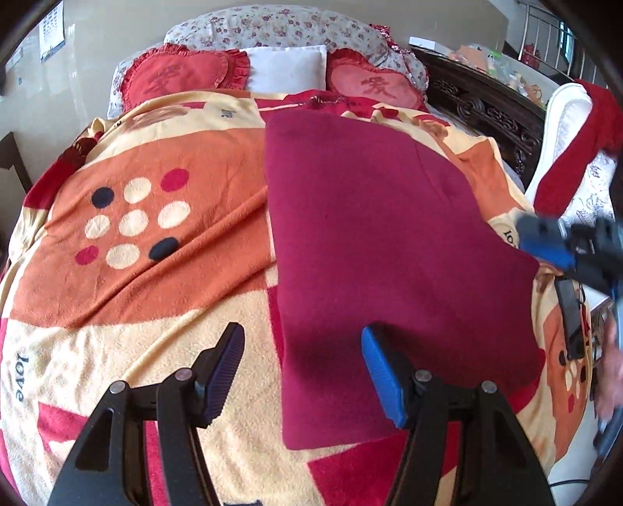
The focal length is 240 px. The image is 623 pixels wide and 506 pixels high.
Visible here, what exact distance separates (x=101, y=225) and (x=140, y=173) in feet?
0.25

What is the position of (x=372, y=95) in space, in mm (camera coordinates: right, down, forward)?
(243, -582, 634)

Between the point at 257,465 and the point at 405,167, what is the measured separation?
0.24m

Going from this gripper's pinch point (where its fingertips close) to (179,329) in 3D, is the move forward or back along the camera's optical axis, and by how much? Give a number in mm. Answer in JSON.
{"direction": "forward", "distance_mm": 29}

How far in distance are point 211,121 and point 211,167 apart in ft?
0.37

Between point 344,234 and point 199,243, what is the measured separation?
12.9cm

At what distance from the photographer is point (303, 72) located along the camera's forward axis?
1.854ft

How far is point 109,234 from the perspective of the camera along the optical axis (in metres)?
0.19

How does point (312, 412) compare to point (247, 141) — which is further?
point (247, 141)

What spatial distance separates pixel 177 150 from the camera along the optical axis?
9.05 inches

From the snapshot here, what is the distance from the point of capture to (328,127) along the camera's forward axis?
0.18 metres

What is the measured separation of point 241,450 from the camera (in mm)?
115

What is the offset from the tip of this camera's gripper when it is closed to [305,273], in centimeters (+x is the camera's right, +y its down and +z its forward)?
(0.3, -3.0, 0.5)

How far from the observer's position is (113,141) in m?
0.26

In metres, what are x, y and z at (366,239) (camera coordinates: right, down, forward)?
(0.039, -0.016, 0.137)

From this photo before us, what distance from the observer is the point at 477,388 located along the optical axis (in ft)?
0.20

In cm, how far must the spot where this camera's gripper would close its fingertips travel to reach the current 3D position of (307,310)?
1.1

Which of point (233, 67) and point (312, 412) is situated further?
point (233, 67)

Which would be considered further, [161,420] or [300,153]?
[300,153]

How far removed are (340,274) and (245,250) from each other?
0.329ft

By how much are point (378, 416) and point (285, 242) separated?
0.391 ft

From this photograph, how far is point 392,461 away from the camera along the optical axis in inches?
4.26

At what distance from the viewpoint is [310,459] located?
0.375 feet

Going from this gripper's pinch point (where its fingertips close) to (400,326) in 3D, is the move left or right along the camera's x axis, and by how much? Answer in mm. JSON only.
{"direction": "right", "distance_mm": 54}

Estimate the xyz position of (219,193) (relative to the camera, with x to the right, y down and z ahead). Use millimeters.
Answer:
(-80, -72, 218)

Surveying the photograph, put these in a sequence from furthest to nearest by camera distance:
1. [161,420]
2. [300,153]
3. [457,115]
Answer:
[457,115] > [300,153] > [161,420]

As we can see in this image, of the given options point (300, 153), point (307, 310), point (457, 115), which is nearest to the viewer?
point (307, 310)
